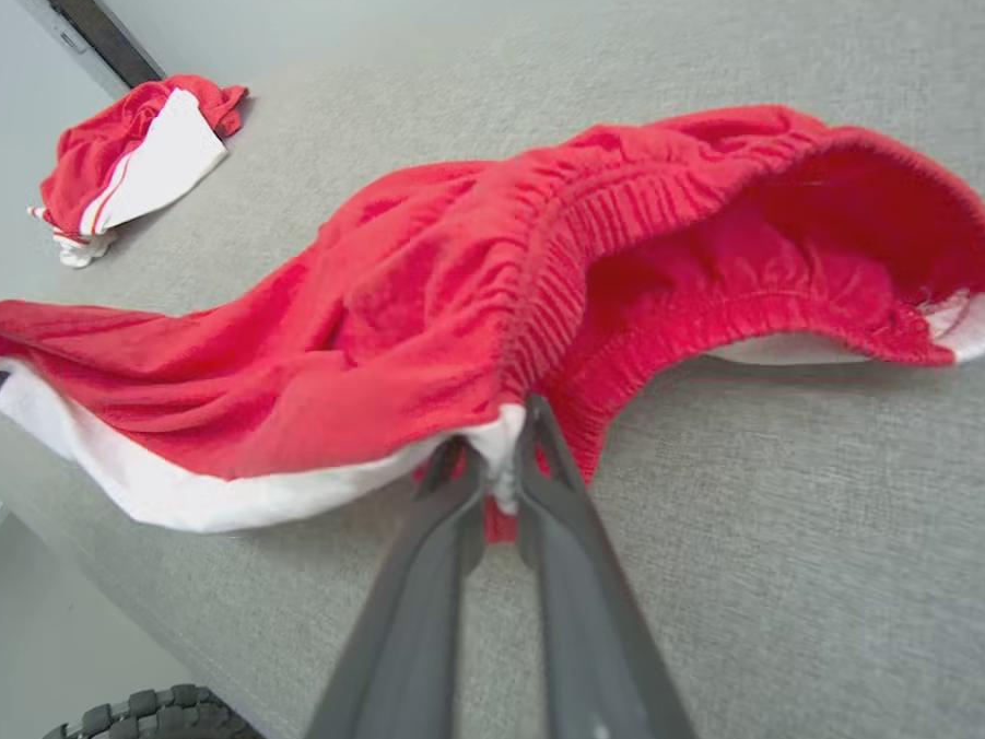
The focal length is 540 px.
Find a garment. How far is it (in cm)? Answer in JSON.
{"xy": [749, 235], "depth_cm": 14.5}
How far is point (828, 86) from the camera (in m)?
0.226
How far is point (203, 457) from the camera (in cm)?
19.5
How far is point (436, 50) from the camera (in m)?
0.409
